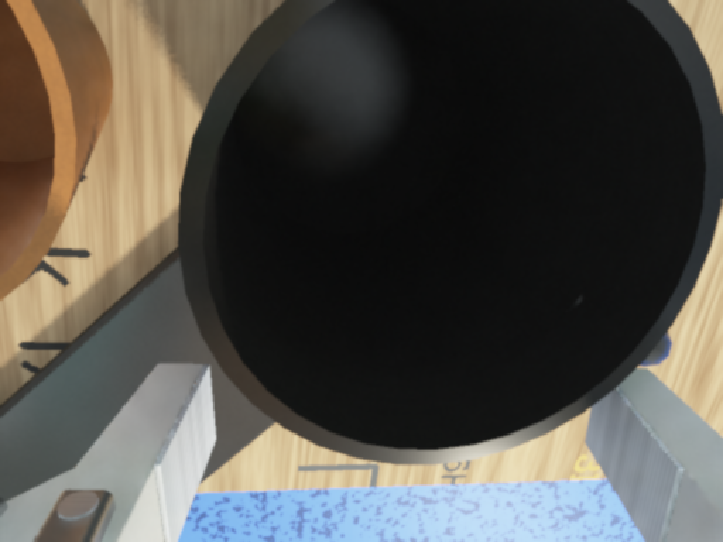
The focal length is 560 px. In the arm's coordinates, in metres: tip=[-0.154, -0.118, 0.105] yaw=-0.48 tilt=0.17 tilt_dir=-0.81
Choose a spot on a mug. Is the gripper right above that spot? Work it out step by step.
Mug: pixel (449, 215)
Where the gripper would land: (343, 251)
Offset right in the image ≈ 0.028 m
Offset up in the image ≈ 0.019 m
Image right, in the arm's axes = (cos(yaw), sin(yaw)) = (cos(-0.48), sin(-0.48)) = (0.887, -0.462)
Image up, in the arm's axes = (-sin(yaw), cos(yaw)) = (0.462, 0.887)
Move = offset right × image right + offset up × image up = 0.028 × (0.887, -0.462) + 0.019 × (0.462, 0.887) = (0.034, 0.004) m
New position = tip + move = (-0.154, -0.118) + (0.034, 0.004) = (-0.120, -0.114) m
Length of the move = √(0.034² + 0.004²) = 0.034 m
Lined up (within 0.02 m)? 0.034 ≥ 0.02, so no
